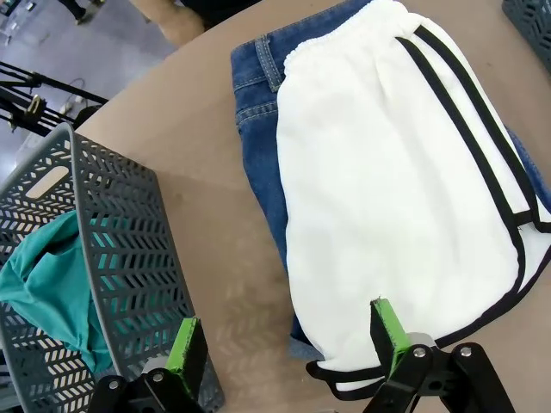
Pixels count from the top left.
Query: How far into the scene is the surface at (292, 381), counting from the camera?
A: 0.516 m B: 0.068 m C: 0.134 m D: 0.262 m
Result: D: 0.262 m
Query: How far is the surface at (265, 349) beyond the surface at (322, 291) as seen from the camera?
A: 0.051 m B: 0.025 m C: 0.006 m D: 0.012 m
Result: A: 0.051 m
Query: Estimate depth: the surface at (510, 360).
A: 0.109 m B: 0.430 m C: 0.216 m
Result: C: 0.216 m
